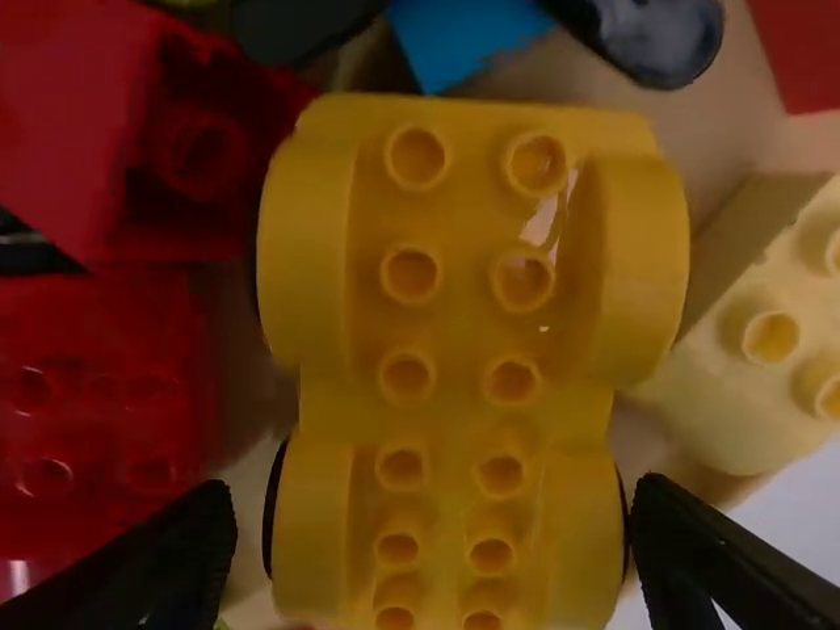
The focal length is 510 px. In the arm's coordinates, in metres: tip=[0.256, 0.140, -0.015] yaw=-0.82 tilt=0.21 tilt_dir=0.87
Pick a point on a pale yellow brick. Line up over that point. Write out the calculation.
Pale yellow brick: pixel (768, 322)
Where the gripper would land: (433, 506)
Gap right in the image ≈ 0.051 m
Gap up in the image ≈ 0.037 m
Image right, in the arm's axes = (cos(yaw), sin(yaw)) = (cos(-0.82), sin(-0.82)) = (0.682, -0.731)
Image up, in the arm's axes = (-sin(yaw), cos(yaw)) = (0.731, 0.682)
Move = gap right · image right + gap up · image up = 0.051 · (0.682, -0.731) + 0.037 · (0.731, 0.682) = (0.062, -0.012) m
Target = tip + move = (0.256, 0.140) + (0.062, -0.012) = (0.318, 0.128) m
Length of the move = √(0.062² + (-0.012)²) = 0.063 m
Lined up before moving (within 0.02 m)? 0.063 ≥ 0.02, so no
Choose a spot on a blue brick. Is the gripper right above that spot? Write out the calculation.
Blue brick: pixel (466, 33)
Where the gripper would land: (433, 506)
Gap right in the image ≈ 0.004 m
Gap up in the image ≈ 0.077 m
Image right, in the arm's axes = (cos(yaw), sin(yaw)) = (cos(-0.82), sin(-0.82)) = (0.682, -0.731)
Image up, in the arm's axes = (-sin(yaw), cos(yaw)) = (0.731, 0.682)
Move = gap right · image right + gap up · image up = 0.004 · (0.682, -0.731) + 0.077 · (0.731, 0.682) = (0.059, 0.050) m
Target = tip + move = (0.256, 0.140) + (0.059, 0.050) = (0.315, 0.190) m
Length of the move = √(0.059² + 0.050²) = 0.077 m
Lined up (within 0.02 m)? 0.077 ≥ 0.02, so no
